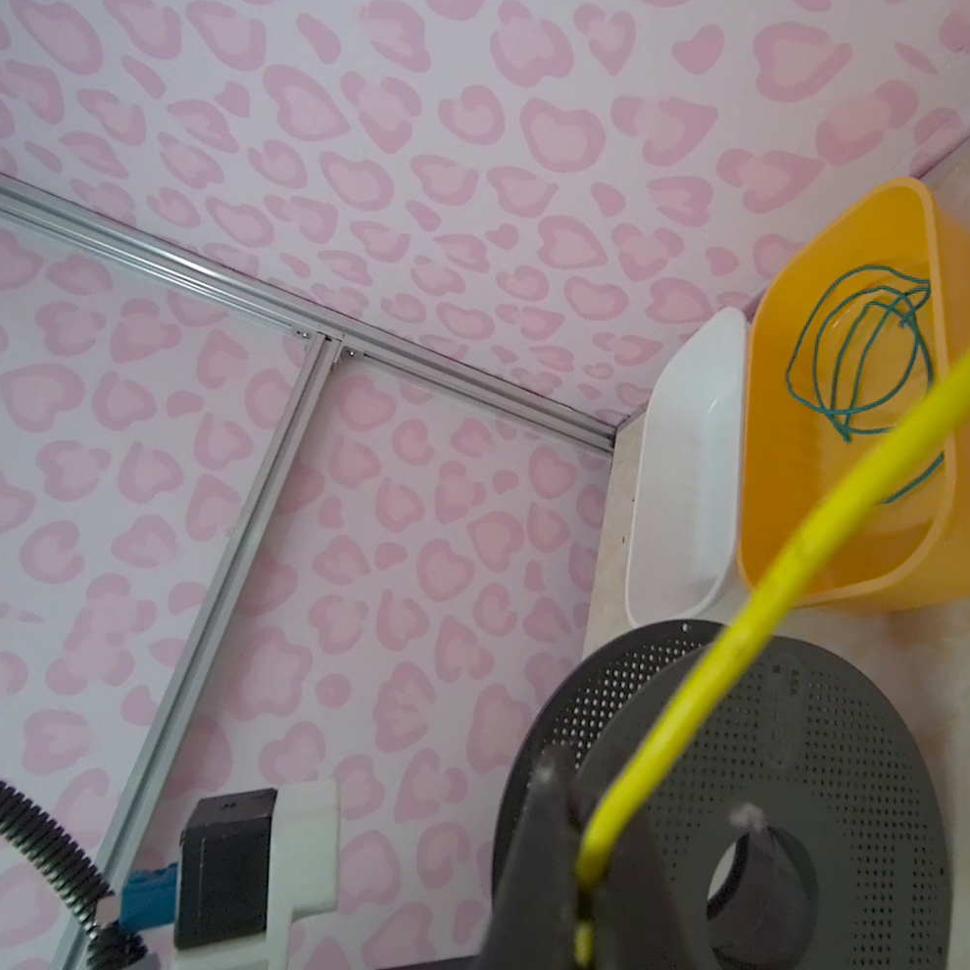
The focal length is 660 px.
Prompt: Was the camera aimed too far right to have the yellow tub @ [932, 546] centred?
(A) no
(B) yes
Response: A

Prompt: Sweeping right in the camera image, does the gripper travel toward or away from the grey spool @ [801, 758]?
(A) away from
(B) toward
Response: B

